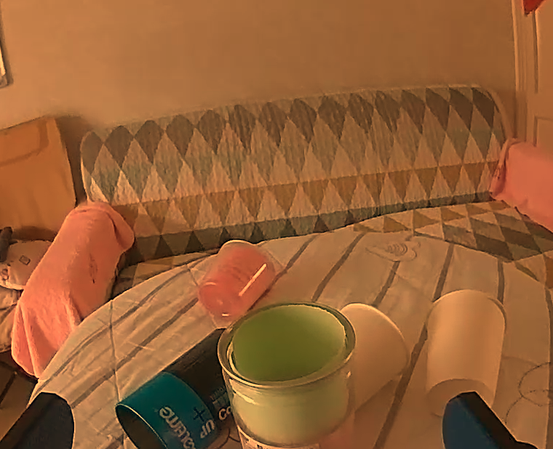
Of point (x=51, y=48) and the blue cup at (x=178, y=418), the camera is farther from point (x=51, y=48).
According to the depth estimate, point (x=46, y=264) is 98.2cm from the camera.
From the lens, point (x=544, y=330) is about 37.2cm away.
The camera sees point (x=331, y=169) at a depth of 149.5cm.
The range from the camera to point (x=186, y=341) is 42.9cm.
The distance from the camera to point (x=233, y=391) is 20.4cm.
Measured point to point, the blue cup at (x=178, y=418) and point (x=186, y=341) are 16.1cm apart.
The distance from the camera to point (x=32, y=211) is 143.6cm.
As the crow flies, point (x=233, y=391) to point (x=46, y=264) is 94.5cm.
